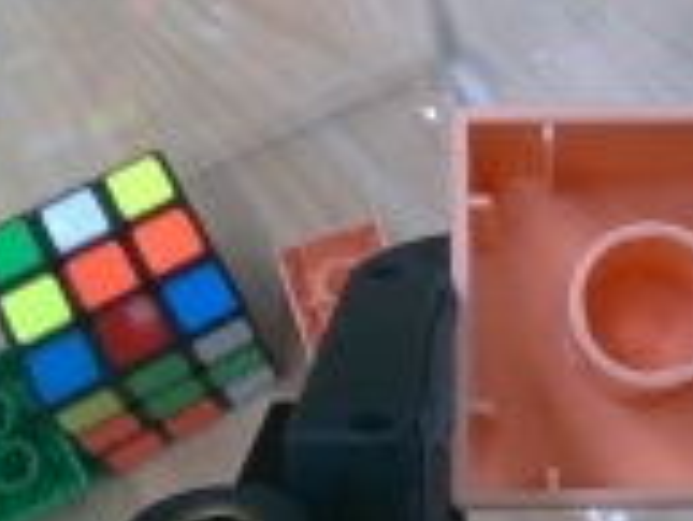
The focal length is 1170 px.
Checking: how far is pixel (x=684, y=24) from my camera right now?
Roughly 15.3 in from the viewpoint.

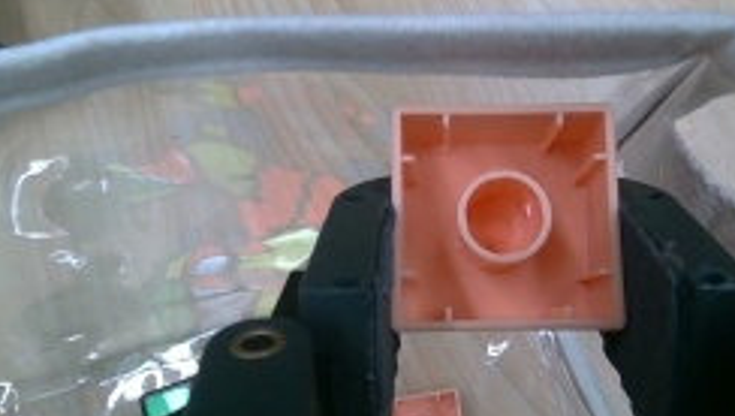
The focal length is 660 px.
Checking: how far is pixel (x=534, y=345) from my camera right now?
Roughly 10.6 in from the viewpoint.

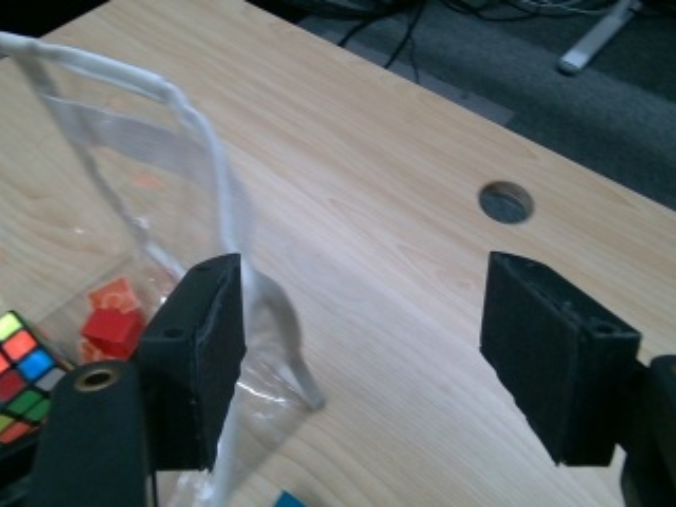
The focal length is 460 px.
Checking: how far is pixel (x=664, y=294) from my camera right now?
Roughly 14.4 in from the viewpoint.

